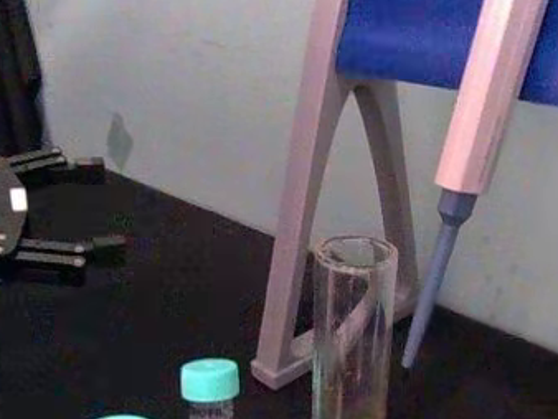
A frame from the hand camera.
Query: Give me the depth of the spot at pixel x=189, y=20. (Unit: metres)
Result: 0.695 metres
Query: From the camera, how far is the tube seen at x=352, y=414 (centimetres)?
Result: 13.2 centimetres
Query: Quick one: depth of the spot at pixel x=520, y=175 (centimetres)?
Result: 45.6 centimetres
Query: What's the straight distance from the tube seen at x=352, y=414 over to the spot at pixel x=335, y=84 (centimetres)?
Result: 29.0 centimetres
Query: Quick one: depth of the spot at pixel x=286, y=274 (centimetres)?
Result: 42.1 centimetres
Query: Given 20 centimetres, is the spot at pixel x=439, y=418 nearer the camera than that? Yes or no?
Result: no
